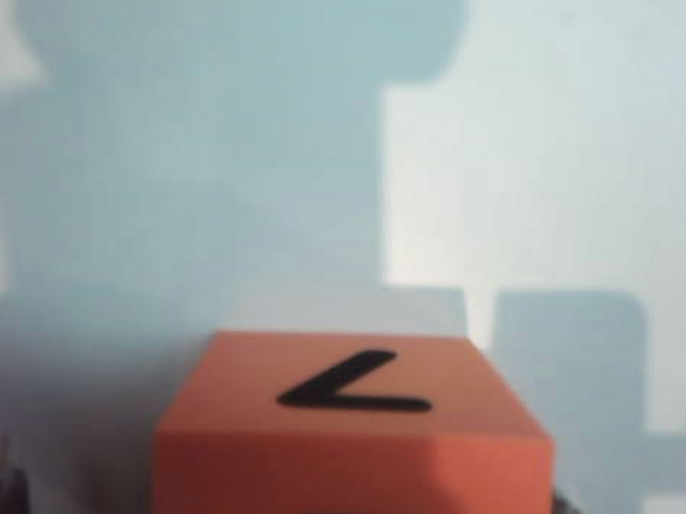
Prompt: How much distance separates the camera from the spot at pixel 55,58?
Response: about 12.5 cm

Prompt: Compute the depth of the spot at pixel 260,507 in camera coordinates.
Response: about 8.4 cm

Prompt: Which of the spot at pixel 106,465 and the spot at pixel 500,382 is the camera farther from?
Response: the spot at pixel 106,465

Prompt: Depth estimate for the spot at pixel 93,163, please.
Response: about 12.8 cm

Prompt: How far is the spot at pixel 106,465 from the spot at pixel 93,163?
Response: about 6.1 cm

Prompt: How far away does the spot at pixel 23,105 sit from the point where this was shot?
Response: about 12.6 cm

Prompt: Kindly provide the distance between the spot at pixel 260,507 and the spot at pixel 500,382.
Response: about 4.3 cm

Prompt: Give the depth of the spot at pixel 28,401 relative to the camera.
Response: about 13.4 cm

